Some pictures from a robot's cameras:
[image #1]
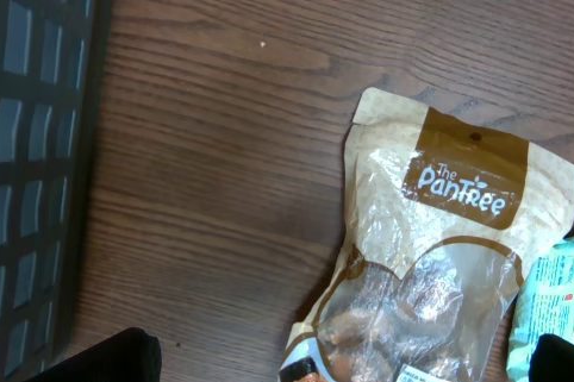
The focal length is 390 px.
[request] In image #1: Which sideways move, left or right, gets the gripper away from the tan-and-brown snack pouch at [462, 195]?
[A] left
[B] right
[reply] [A] left
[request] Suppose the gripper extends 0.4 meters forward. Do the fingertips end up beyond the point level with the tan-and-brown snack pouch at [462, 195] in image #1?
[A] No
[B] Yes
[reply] [B] Yes
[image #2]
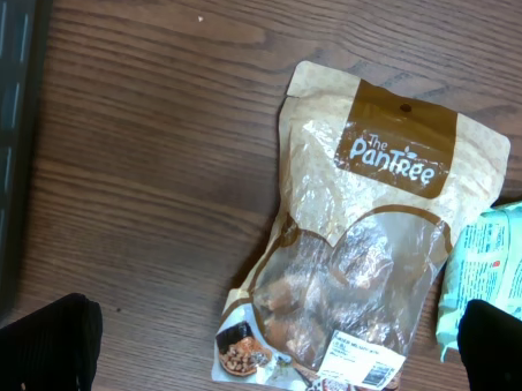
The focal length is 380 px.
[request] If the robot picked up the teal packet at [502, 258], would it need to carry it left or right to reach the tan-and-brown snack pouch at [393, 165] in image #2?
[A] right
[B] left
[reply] [B] left
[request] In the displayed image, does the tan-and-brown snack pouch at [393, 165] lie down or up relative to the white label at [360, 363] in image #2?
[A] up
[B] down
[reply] [A] up
